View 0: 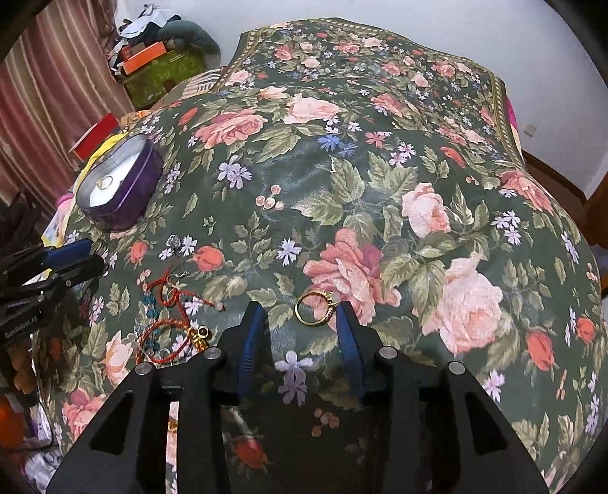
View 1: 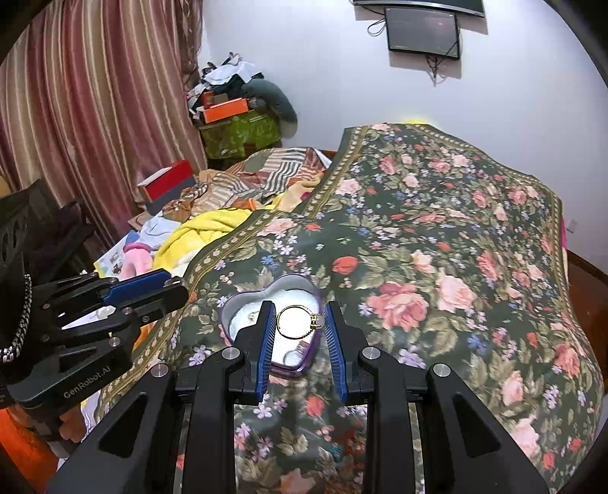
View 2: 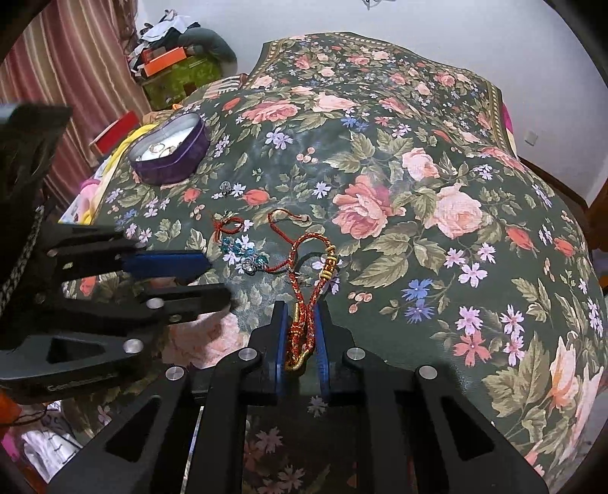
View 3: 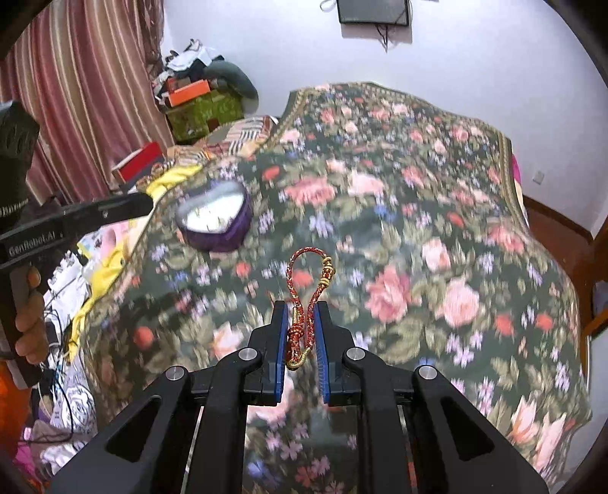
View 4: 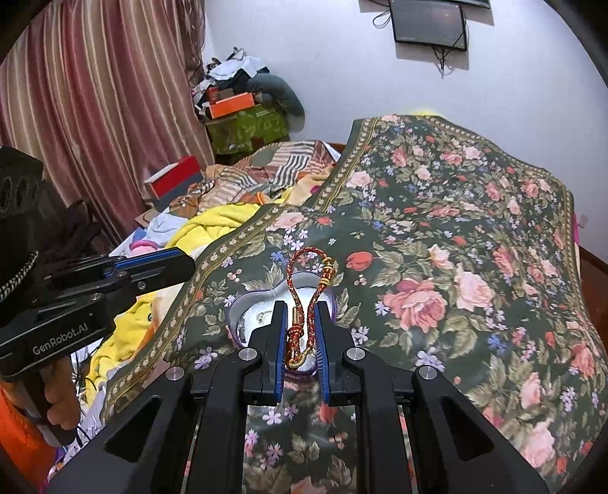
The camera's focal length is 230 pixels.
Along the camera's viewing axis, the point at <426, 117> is 53.8 cm out.
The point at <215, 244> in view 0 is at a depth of 14.9 cm.
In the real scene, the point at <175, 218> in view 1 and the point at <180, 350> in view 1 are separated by 61.7 cm, point to point.
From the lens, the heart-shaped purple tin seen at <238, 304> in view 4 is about 21.3 cm away.
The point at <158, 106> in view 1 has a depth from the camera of 120.8 cm.
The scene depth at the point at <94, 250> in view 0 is 15.9 cm.
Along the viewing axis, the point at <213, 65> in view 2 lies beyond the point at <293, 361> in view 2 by 111.6 cm.
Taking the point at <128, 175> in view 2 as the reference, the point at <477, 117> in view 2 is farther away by 15.5 cm.
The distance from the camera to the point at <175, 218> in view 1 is 72.0 cm.
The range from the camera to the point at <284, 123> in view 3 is 58.4 cm.
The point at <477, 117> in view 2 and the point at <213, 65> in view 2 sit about 167.1 cm from each other.
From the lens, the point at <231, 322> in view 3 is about 20.4 cm away.
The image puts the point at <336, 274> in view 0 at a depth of 12.8 cm.
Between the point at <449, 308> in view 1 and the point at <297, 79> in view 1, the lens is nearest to the point at <449, 308> in view 1.
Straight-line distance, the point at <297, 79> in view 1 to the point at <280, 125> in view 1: 40.6 cm.
